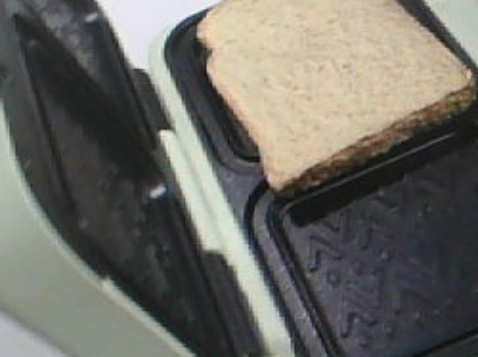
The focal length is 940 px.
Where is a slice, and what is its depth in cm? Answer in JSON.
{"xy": [325, 69], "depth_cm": 45.9}
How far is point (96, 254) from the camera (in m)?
0.261
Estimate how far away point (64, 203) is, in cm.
25.8
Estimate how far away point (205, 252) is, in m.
0.398
